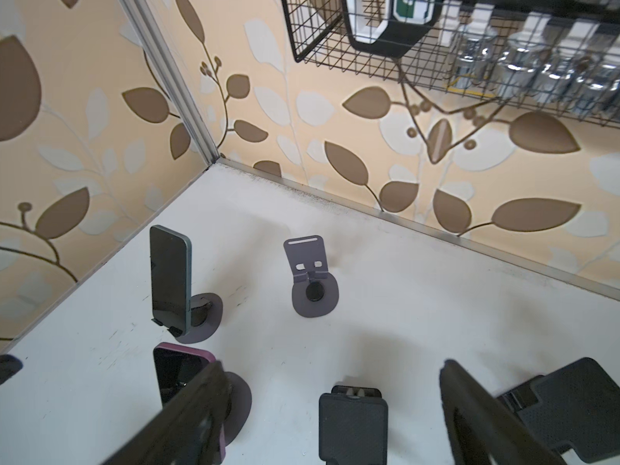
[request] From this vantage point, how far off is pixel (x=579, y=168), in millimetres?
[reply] around 312 millimetres
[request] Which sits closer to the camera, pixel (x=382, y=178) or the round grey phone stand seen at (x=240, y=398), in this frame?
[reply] the round grey phone stand seen at (x=240, y=398)
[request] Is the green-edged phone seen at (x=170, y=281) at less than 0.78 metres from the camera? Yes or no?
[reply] yes
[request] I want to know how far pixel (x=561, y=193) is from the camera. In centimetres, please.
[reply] around 34.5 centimetres
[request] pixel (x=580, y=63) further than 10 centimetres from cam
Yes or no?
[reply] yes
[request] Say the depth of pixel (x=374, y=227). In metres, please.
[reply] around 0.527 metres
